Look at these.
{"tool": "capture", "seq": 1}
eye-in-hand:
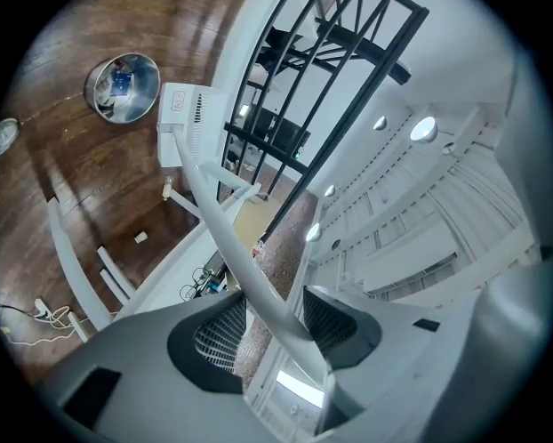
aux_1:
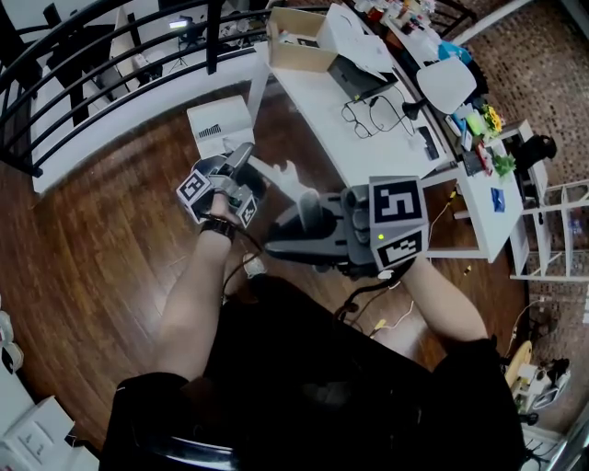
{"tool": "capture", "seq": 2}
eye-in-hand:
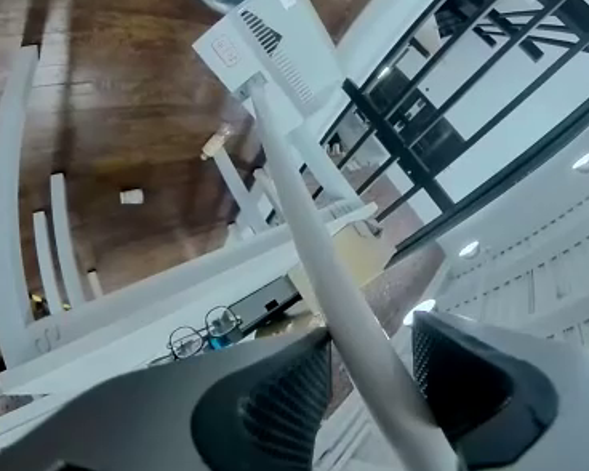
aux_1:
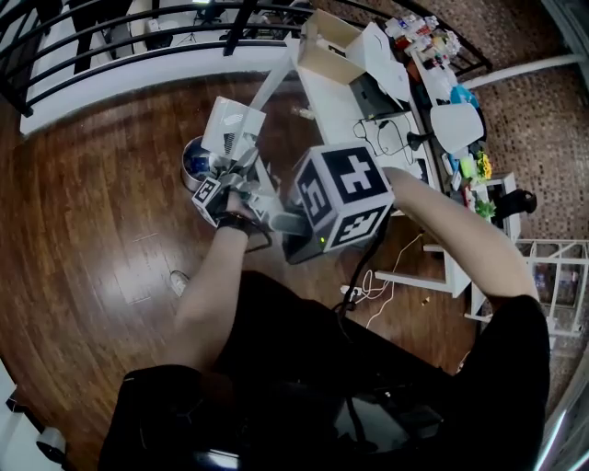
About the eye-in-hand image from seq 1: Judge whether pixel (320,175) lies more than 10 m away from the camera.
no
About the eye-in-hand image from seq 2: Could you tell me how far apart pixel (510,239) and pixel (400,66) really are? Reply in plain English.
Close to 5.26 m.
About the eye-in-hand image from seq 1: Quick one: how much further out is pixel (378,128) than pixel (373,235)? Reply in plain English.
0.80 m farther.
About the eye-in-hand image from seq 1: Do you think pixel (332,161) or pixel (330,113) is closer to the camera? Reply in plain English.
Pixel (330,113) is closer.
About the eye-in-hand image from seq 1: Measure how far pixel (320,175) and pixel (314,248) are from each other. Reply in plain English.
Around 3.24 m.
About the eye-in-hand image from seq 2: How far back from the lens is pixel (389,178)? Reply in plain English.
Maybe 6.35 m.
